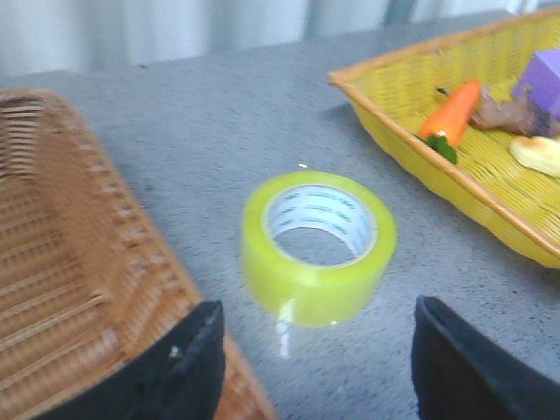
- tool tip to the tape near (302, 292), distance please
Answer in centimetres. Answer in a sentence.
- The tape is located 19.8 centimetres from the end effector's fingertips.
- Determine how far the end effector tips are from the brown basket near (86, 262). Answer in centimetres. Answer in a sentence.
- The brown basket near (86, 262) is located 25.1 centimetres from the end effector's fingertips.
